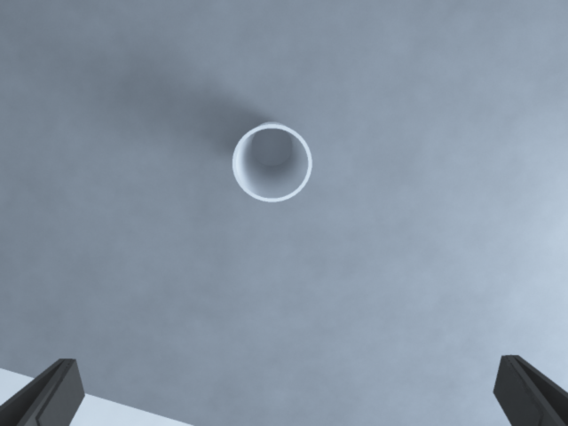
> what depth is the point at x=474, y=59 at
Roughly 0.418 m
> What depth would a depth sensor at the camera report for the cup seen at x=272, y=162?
Roughly 0.442 m
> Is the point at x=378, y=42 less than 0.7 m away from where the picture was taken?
Yep
